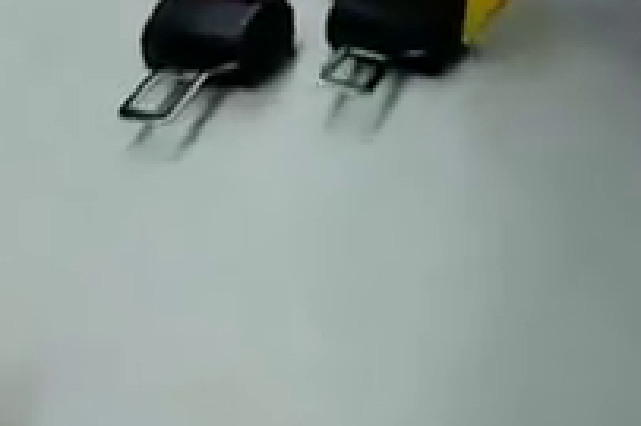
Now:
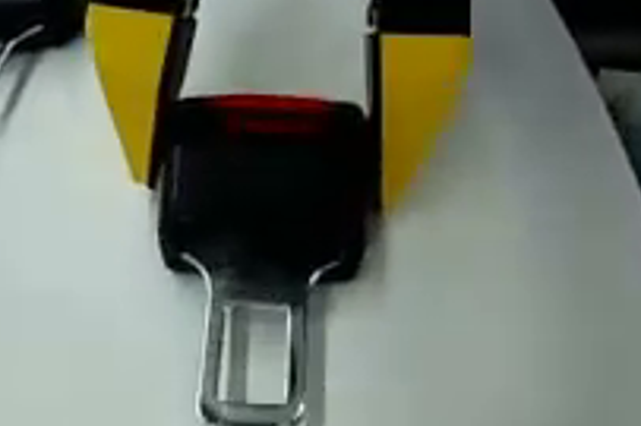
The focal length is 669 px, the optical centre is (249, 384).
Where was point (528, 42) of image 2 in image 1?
out of view
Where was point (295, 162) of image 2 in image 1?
moved
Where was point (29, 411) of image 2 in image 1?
[165, 395]
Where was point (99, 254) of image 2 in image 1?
[255, 274]
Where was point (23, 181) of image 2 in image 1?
[197, 197]
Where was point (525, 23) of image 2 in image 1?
out of view
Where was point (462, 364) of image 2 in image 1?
out of view
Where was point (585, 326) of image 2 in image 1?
out of view
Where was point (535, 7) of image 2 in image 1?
out of view
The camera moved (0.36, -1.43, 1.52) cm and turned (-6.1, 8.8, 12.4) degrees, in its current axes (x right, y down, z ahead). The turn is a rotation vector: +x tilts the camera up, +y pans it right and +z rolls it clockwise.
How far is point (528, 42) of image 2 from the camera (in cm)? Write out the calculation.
Match in image 1: out of view, so can't triangulate
Depth by eye ≈ 21.0 cm
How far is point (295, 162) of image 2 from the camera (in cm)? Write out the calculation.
Match in image 1: it moved, so can't triangulate
Depth by eye ≈ 15.2 cm
